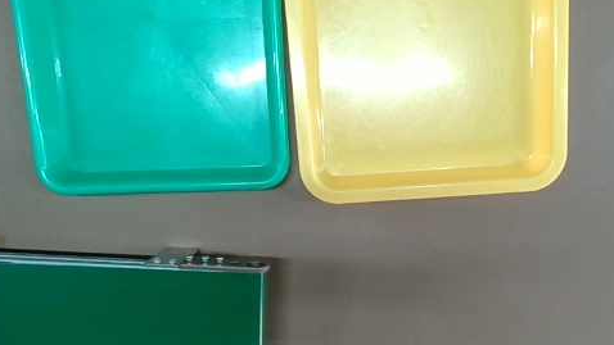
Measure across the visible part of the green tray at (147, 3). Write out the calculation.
True size ~ 25.3 cm
Edges: (19, 52), (282, 39)
Size in the image = sqrt((282 - 19)**2 + (52 - 39)**2) = 263 px
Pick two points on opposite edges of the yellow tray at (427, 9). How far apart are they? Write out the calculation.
True size ~ 26.6 cm
Edges: (289, 53), (567, 53)
Size in the image = 567 - 289 = 278 px
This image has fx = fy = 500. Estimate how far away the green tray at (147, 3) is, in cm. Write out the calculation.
Distance = focal length * true size / size in the image = 500 * 25.3 / 263 = 48.1 cm
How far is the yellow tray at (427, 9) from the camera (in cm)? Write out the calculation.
Distance = focal length * true size / size in the image = 500 * 26.6 / 278 = 47.8 cm
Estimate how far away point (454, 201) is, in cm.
52.7
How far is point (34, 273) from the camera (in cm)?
46.3
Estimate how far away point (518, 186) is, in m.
0.50
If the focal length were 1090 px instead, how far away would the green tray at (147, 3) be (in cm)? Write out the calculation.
Distance = focal length * true size / size in the image = 1090 * 25.3 / 263 = 104.9 cm
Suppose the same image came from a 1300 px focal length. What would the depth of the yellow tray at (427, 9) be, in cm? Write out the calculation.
Distance = focal length * true size / size in the image = 1300 * 26.6 / 278 = 124.4 cm
